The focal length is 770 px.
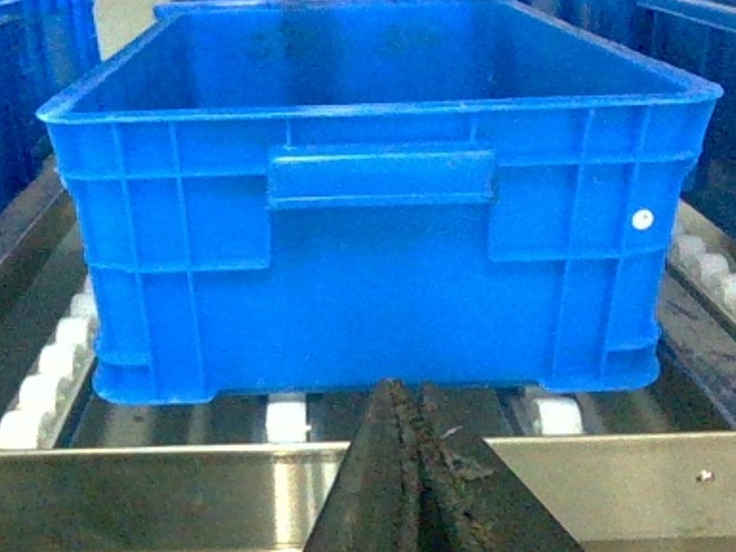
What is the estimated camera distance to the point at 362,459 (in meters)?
0.081

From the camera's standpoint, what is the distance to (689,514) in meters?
0.409

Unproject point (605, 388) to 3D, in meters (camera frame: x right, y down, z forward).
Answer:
(0.131, 0.063, 0.437)

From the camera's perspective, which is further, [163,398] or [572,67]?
[572,67]

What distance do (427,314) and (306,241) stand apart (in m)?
0.078

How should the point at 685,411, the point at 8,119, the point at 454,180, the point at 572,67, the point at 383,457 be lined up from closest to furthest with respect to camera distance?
1. the point at 383,457
2. the point at 454,180
3. the point at 685,411
4. the point at 572,67
5. the point at 8,119

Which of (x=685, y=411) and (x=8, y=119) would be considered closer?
(x=685, y=411)

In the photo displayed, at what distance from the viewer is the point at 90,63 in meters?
1.064

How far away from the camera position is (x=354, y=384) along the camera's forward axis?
43.0 cm

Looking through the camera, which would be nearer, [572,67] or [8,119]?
[572,67]

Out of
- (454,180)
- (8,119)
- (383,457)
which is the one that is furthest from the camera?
(8,119)

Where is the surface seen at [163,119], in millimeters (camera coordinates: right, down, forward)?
(-94, -72, 345)

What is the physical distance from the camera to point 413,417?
8.9cm

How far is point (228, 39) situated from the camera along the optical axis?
29.62 inches

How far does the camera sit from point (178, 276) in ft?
1.274

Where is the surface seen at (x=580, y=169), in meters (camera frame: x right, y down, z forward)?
(0.101, -0.051, 0.378)

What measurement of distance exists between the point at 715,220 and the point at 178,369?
0.507 meters

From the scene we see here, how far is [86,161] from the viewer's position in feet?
1.170

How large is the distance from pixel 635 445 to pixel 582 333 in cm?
6.9

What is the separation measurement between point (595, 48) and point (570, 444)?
0.267 m

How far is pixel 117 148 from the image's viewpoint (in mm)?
351

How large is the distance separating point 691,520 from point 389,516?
0.390 metres

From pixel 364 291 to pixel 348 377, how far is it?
0.181 ft
